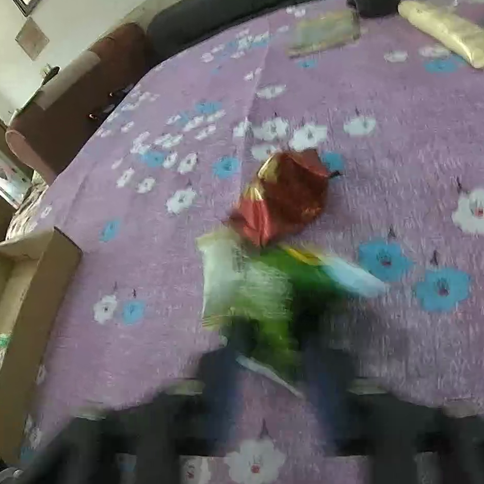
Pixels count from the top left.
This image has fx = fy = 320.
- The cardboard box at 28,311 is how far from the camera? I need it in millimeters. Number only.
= 192
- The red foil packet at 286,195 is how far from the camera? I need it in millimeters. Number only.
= 143
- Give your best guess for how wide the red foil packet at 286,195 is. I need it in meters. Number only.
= 0.034
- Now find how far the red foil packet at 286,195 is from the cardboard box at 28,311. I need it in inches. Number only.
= 8.7
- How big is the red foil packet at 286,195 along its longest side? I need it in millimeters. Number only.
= 52
